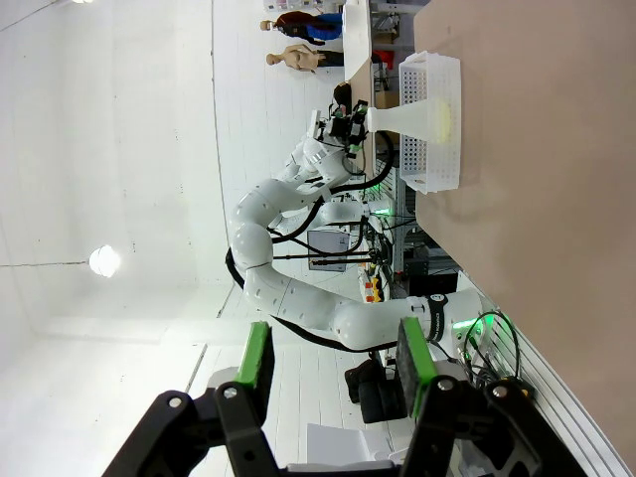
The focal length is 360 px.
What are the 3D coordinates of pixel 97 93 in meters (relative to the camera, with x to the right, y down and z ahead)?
(-2.844, -1.905, 3.682)

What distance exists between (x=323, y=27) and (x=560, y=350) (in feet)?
12.41

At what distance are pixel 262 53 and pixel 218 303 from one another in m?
3.05

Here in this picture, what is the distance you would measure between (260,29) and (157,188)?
7.598 feet

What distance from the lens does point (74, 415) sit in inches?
96.94

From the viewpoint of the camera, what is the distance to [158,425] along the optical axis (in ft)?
0.27

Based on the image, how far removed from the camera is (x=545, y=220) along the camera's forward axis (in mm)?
412

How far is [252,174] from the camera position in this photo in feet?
13.78

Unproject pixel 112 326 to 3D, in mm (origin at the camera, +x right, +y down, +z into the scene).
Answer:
(-2526, 1005, 3778)

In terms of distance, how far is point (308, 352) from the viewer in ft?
11.69

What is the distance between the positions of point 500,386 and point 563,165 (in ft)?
1.25

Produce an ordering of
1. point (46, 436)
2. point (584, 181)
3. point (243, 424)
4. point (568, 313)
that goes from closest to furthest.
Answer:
point (243, 424) < point (584, 181) < point (568, 313) < point (46, 436)

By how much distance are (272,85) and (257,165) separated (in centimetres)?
95.9

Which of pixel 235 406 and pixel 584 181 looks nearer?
pixel 235 406

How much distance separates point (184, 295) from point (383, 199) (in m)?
3.31

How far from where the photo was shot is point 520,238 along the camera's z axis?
479mm

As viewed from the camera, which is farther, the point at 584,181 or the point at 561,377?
the point at 561,377

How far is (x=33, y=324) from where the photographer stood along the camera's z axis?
12.033 feet

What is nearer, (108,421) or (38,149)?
(108,421)

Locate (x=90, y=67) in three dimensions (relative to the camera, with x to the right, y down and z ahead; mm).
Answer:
(-2949, -2259, 3539)

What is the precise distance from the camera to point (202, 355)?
3.44 metres

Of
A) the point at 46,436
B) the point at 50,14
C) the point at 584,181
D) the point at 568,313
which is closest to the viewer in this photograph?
the point at 584,181

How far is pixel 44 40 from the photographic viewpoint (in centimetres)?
309.4
